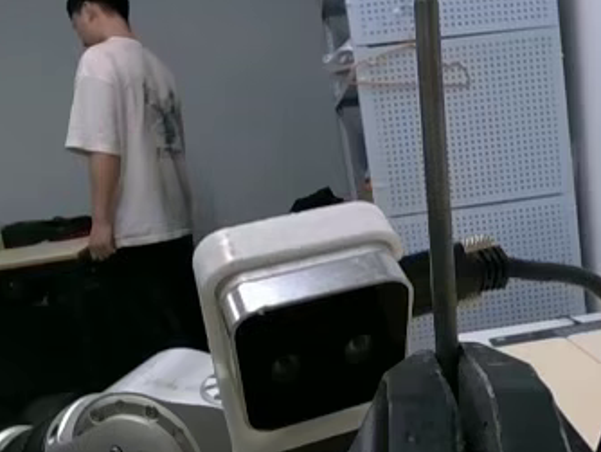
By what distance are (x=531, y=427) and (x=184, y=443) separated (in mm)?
213

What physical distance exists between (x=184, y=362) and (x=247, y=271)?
150mm

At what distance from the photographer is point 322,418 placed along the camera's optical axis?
0.164 meters

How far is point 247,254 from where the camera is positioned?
155 millimetres

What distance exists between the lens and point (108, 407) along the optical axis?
269 millimetres

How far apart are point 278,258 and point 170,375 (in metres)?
0.145

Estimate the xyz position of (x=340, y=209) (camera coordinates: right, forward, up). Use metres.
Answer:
(0.010, 0.167, 0.003)

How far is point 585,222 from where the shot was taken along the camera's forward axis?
1359 millimetres

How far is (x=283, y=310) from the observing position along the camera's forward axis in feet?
0.479

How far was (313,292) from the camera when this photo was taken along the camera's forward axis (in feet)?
0.482

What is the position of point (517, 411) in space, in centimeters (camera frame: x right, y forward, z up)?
(2.3, 7.1, -1.9)

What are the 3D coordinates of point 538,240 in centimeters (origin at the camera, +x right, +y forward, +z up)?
(46.8, 135.9, -2.8)

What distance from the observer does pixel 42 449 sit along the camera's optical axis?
278mm

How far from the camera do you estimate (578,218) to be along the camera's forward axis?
4.525 ft

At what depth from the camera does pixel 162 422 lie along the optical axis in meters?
0.261
